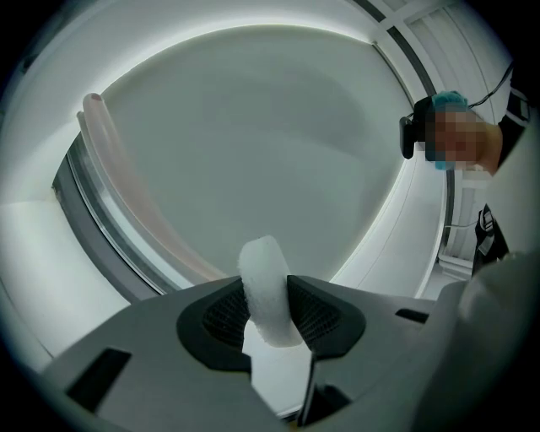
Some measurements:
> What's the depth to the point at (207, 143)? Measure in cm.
20.2
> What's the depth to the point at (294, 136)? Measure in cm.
23.8
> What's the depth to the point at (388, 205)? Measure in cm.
38.9
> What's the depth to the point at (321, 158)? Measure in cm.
26.5
